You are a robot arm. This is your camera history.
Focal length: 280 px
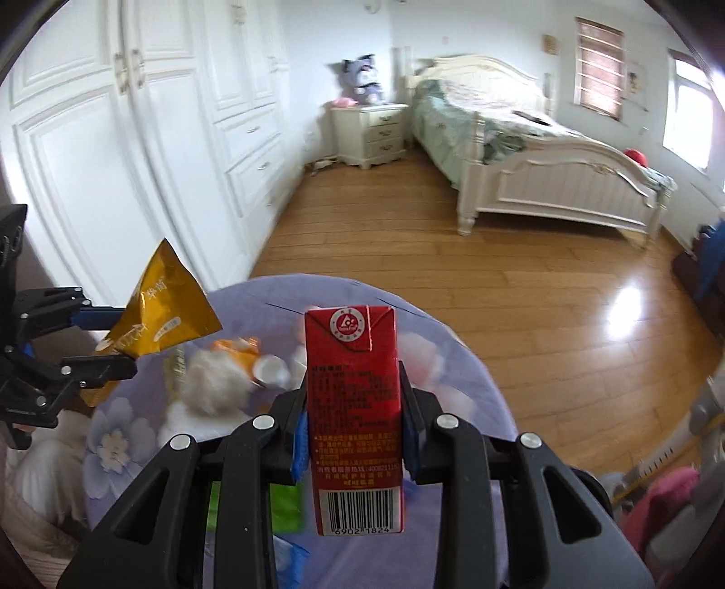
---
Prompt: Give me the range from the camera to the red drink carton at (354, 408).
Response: Seen from the camera, the red drink carton at (354, 408) lies at a depth of 3.4 inches.

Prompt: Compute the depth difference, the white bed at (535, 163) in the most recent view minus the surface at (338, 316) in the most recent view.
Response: The white bed at (535, 163) in the most recent view is more remote from the camera than the surface at (338, 316) in the most recent view by 40.1 inches.

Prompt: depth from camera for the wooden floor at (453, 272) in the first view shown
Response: Judging by eye, the wooden floor at (453, 272) in the first view shown is 47.8 inches from the camera.

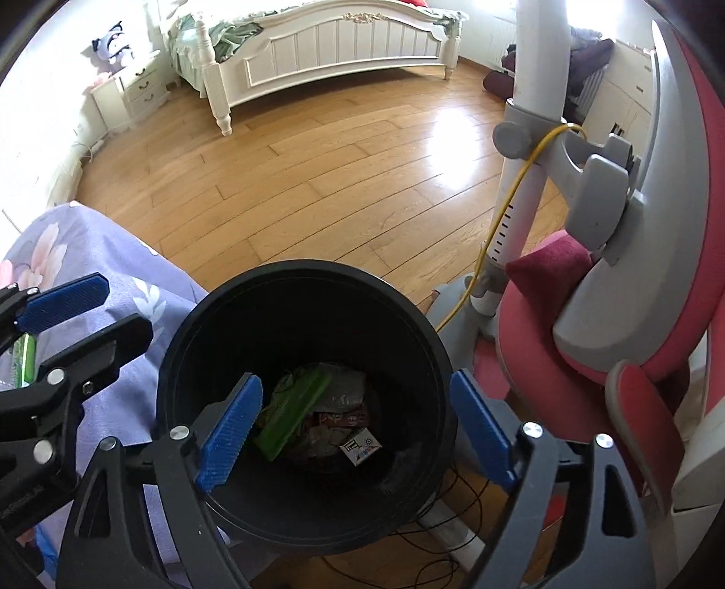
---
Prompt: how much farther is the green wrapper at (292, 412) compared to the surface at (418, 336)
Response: From the camera, the green wrapper at (292, 412) is more distant than the surface at (418, 336) by 5.7 inches.

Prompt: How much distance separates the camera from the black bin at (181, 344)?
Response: The depth of the black bin at (181, 344) is 8.5 inches.

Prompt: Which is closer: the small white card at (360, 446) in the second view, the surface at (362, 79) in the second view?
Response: Looking at the small white card at (360, 446) in the second view and the surface at (362, 79) in the second view, the camera sits closer to the small white card at (360, 446) in the second view.

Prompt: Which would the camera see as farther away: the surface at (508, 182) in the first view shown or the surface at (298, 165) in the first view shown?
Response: Depth comparison of the surface at (508, 182) in the first view shown and the surface at (298, 165) in the first view shown: the farther is the surface at (298, 165) in the first view shown.

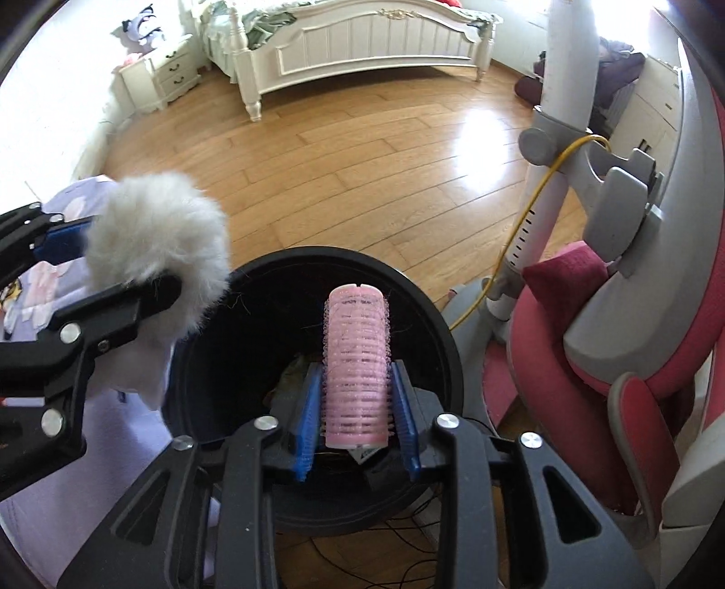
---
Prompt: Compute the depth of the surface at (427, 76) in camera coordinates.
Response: The distance between the lens and the surface at (427, 76) is 60.1 inches.

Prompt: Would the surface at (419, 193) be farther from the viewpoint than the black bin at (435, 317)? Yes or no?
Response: yes

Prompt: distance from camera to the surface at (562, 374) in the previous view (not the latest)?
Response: Measured from the camera, the surface at (562, 374) in the previous view (not the latest) is 9.8 inches away.

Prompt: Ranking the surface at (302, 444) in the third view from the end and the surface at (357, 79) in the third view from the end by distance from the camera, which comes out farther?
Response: Of the surface at (302, 444) in the third view from the end and the surface at (357, 79) in the third view from the end, the one farther from the camera is the surface at (357, 79) in the third view from the end.

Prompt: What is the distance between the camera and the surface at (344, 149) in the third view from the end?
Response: Seen from the camera, the surface at (344, 149) in the third view from the end lies at a depth of 93.9 inches.

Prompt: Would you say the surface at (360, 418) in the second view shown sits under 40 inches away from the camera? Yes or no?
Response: yes

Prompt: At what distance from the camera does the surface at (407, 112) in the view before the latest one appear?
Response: The surface at (407, 112) in the view before the latest one lies at roughly 50.0 inches from the camera.

